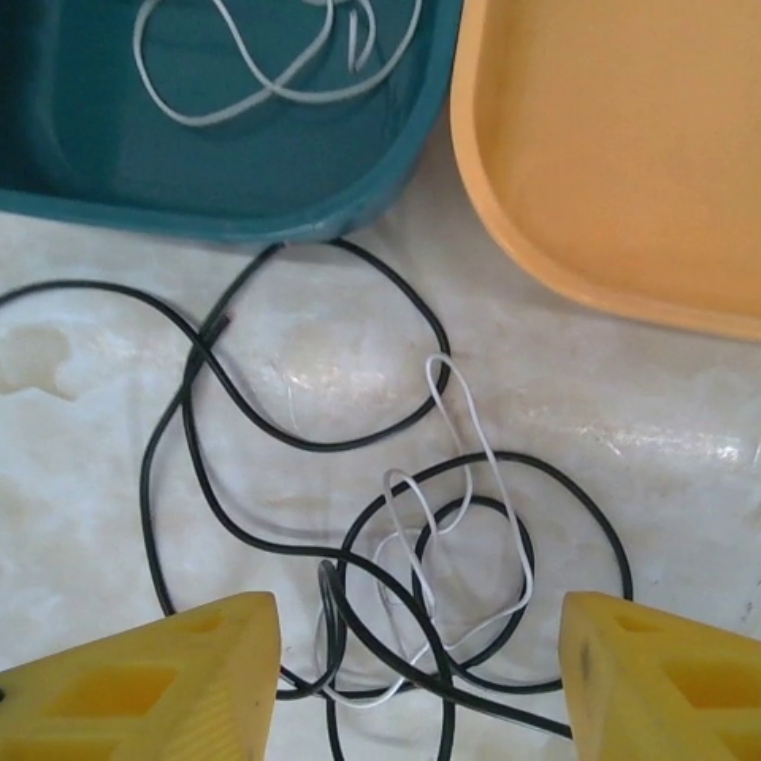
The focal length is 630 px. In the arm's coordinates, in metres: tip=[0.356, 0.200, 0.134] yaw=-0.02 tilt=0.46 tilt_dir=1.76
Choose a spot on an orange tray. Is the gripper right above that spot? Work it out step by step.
Orange tray: at (703, 165)
Spot straight below the gripper: (453, 488)
Error right in the picture ≈ 0.083 m
Error up in the picture ≈ 0.107 m
Picture right, in the arm's axes = (cos(yaw), sin(yaw)) = (cos(-0.02), sin(-0.02)) = (1.000, -0.020)
Picture up, in the arm's axes = (-sin(yaw), cos(yaw)) = (0.020, 1.000)
Move = error right × picture right + error up × picture up = 0.083 × (1.000, -0.020) + 0.107 × (0.020, 1.000) = (0.085, 0.105) m
New position = tip + move = (0.356, 0.200) + (0.085, 0.105) = (0.441, 0.305) m
Distance to move = √(0.085² + 0.105²) = 0.135 m
Lined up (within 0.02 m)? 0.135 ≥ 0.02, so no
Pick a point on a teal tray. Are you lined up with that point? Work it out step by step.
Teal tray: at (32, 118)
Spot straight below the gripper: (453, 488)
Error right in the picture ≈ -0.144 m
Error up in the picture ≈ 0.129 m
Picture right, in the arm's axes = (cos(yaw), sin(yaw)) = (cos(-0.02), sin(-0.02)) = (1.000, -0.020)
Picture up, in the arm's axes = (-sin(yaw), cos(yaw)) = (0.020, 1.000)
Move = error right × picture right + error up × picture up = -0.144 × (1.000, -0.020) + 0.129 × (0.020, 1.000) = (-0.141, 0.132) m
New position = tip + move = (0.356, 0.200) + (-0.141, 0.132) = (0.215, 0.332) m
Distance to move = √((-0.141)² + 0.132²) = 0.193 m
Lined up (within 0.02 m)? 0.193 ≥ 0.02, so no
